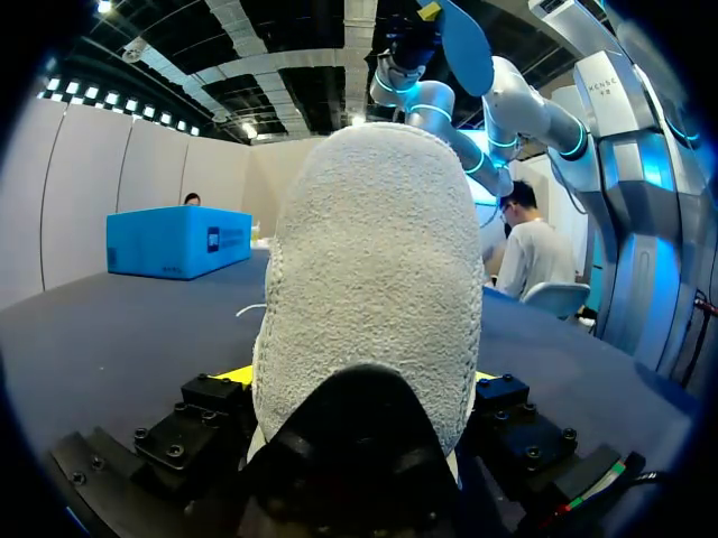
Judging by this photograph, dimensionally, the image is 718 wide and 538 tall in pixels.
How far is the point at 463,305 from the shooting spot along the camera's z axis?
57 millimetres

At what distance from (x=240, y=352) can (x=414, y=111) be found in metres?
0.534

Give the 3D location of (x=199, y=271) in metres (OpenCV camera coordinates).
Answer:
(-0.316, -0.005, 0.401)

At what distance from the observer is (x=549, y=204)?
2.209m

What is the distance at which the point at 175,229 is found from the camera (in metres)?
0.342

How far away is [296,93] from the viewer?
3861 mm

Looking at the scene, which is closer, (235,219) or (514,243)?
(235,219)

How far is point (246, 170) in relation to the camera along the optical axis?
2418mm

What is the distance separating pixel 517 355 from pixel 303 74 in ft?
16.786

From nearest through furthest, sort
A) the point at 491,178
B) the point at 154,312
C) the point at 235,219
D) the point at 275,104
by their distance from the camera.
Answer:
1. the point at 154,312
2. the point at 491,178
3. the point at 235,219
4. the point at 275,104

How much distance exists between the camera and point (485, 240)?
6.007 ft

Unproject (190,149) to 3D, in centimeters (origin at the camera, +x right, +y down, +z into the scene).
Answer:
(-174.3, -130.7, 176.7)

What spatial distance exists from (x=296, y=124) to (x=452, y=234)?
242.75 inches

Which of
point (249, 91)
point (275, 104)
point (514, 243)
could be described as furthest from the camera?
point (275, 104)

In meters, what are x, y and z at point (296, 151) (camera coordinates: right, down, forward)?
(-0.665, -1.355, 2.314)

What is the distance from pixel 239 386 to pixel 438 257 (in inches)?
2.99

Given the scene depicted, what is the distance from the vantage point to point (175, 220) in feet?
1.109

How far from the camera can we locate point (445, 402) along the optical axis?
0.171 ft

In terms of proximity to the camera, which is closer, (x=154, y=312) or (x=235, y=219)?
(x=154, y=312)

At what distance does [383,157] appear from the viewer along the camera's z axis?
0.061 m

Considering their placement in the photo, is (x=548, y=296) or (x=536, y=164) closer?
(x=548, y=296)

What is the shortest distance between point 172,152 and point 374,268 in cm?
264.3
